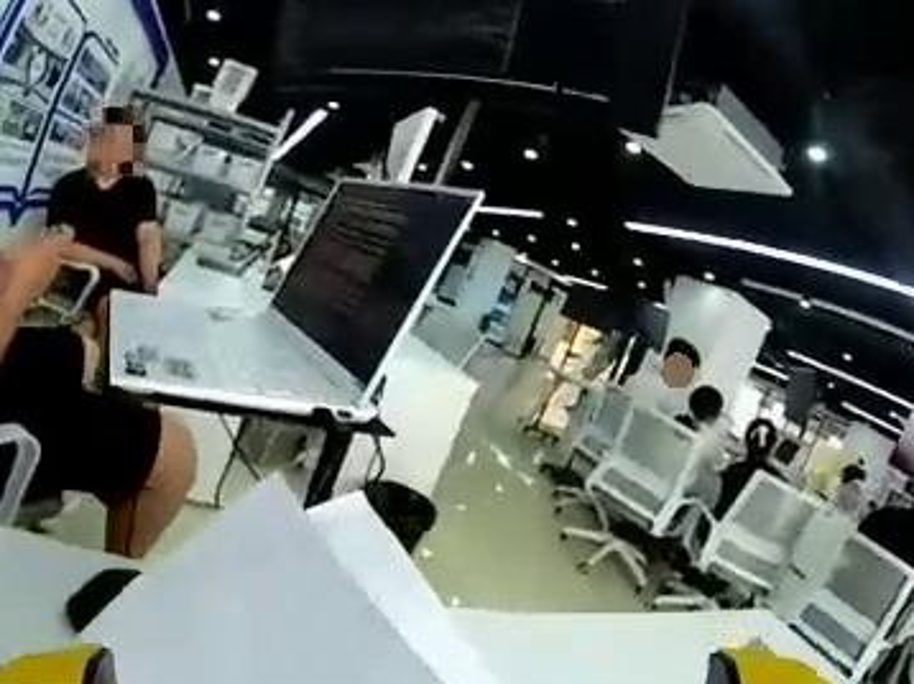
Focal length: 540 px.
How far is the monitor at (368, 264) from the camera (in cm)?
62.4
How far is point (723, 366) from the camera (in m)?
5.165
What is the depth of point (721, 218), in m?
3.902
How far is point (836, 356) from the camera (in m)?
4.307
